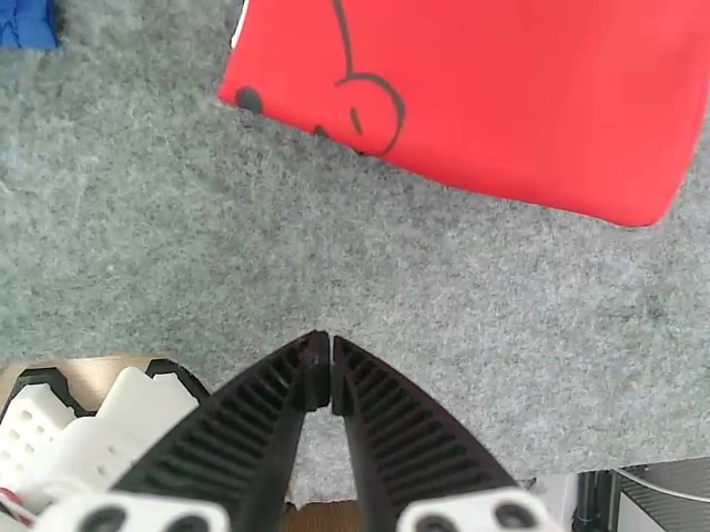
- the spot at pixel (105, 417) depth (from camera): 18 centimeters.
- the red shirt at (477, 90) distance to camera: 15 centimeters.
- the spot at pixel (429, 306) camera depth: 26 centimeters.
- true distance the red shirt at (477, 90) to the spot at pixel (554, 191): 4 centimeters.
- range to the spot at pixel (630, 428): 30 centimeters.
